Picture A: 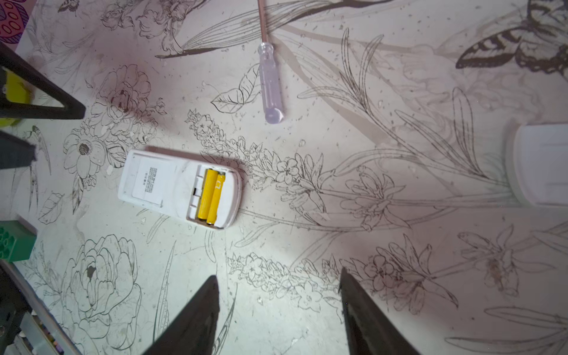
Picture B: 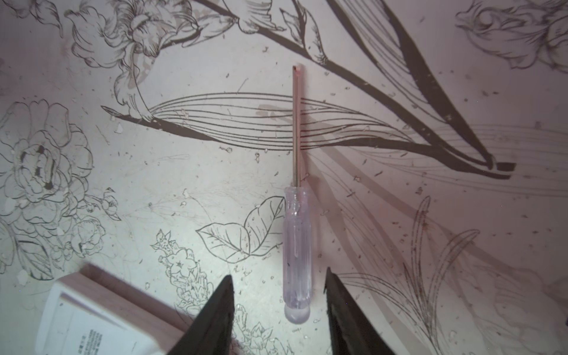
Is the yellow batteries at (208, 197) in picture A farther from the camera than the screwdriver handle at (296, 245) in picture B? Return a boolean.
True

